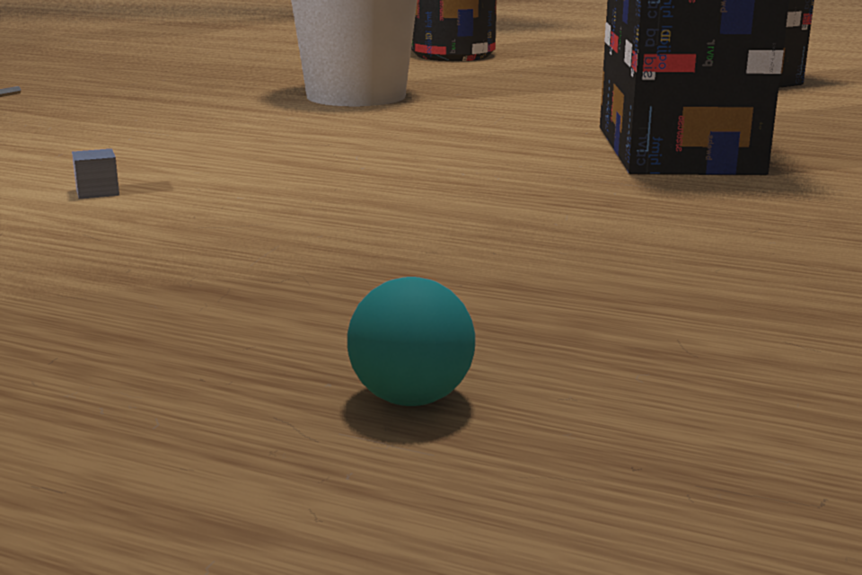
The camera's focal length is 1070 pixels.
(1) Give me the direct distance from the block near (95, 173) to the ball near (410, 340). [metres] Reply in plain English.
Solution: Approximately 0.243 meters.
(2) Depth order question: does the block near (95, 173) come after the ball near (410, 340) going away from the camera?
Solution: yes
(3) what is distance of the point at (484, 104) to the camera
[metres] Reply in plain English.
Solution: Looks like 0.642 meters.
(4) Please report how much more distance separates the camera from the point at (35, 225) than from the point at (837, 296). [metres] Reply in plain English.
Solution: by 0.066 meters
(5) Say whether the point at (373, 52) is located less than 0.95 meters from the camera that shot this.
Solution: yes
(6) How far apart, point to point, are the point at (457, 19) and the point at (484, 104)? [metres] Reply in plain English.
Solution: Approximately 0.160 meters.
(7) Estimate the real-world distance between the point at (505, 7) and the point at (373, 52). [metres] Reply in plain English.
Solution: roughly 0.545 meters
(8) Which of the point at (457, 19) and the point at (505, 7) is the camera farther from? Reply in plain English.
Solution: It would be the point at (505, 7).
